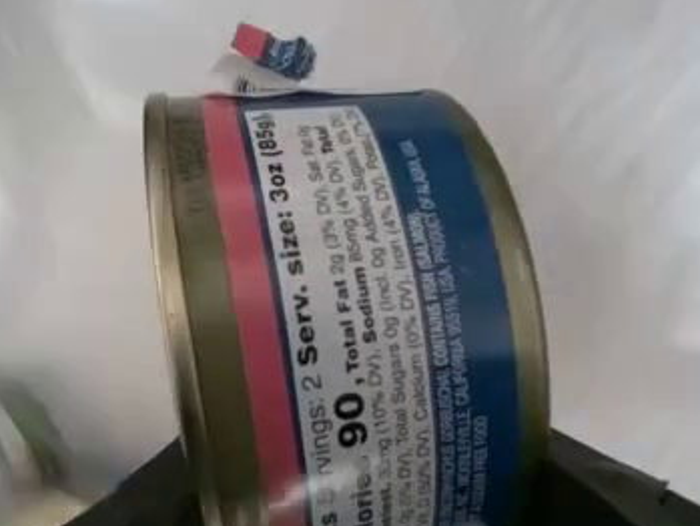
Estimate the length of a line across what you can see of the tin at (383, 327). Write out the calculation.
True size ≈ 4.4 cm
Opposite edges: (176, 363), (538, 301)
Size in the image = √((538 - 176)² + (363 - 301)²) = 367 px
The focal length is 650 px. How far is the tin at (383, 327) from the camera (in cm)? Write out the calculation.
Distance = focal length × true size / size in the image = 650 × 4.4 / 367 = 7.8 cm
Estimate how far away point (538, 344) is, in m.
0.079
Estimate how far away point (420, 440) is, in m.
0.075
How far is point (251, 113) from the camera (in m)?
0.084
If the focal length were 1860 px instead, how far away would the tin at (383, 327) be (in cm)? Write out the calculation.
Distance = focal length × true size / size in the image = 1860 × 4.4 / 367 = 22.3 cm
